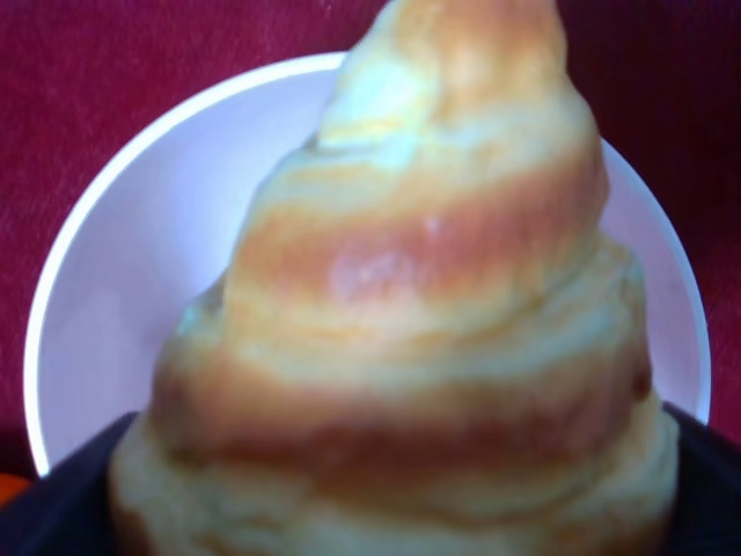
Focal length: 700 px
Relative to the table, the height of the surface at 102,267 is 5.8 centimetres.
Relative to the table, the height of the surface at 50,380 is 7.2 centimetres.
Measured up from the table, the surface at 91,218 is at 6.8 centimetres.
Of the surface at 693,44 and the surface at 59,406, the surface at 693,44 is lower.
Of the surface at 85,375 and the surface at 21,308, the surface at 21,308 is lower.
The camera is 22.0 centimetres above the table.
